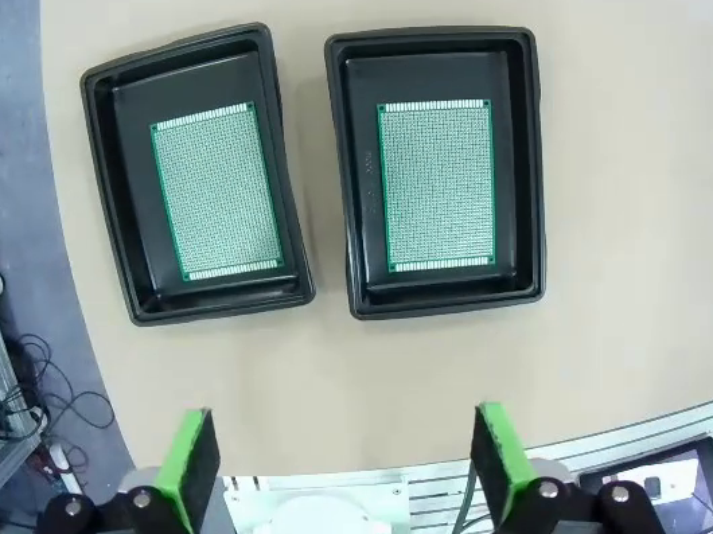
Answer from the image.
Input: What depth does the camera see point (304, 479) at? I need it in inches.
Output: It's 22.4 in away.
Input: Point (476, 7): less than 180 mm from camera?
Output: No.
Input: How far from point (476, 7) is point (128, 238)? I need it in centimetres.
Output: Roughly 30.1 cm.
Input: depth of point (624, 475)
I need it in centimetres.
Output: I'd estimate 56.3 cm.
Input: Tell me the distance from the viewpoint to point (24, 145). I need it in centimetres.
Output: Somewhere near 116.4 cm.
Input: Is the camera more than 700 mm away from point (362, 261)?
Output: No.
